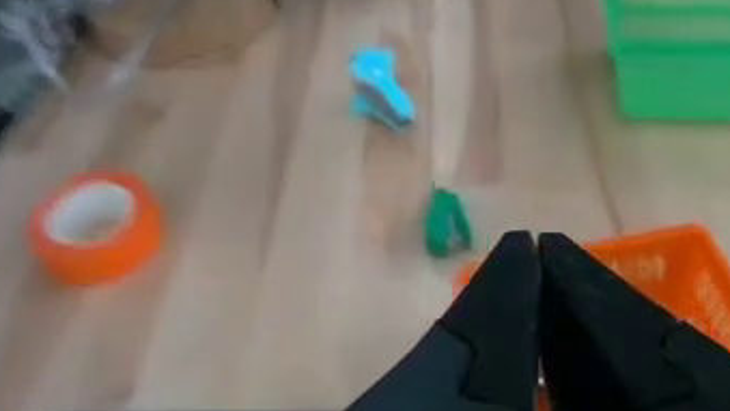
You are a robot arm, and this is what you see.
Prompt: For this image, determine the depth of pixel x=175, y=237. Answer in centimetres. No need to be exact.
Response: 41cm

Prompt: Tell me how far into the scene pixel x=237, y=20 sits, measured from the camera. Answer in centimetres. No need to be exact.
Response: 53cm

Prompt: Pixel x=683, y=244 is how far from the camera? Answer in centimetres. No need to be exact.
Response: 29cm

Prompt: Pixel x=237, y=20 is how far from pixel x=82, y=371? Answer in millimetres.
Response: 274mm

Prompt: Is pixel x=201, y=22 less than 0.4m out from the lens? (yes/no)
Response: no

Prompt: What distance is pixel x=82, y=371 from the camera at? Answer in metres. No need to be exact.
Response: 0.36m

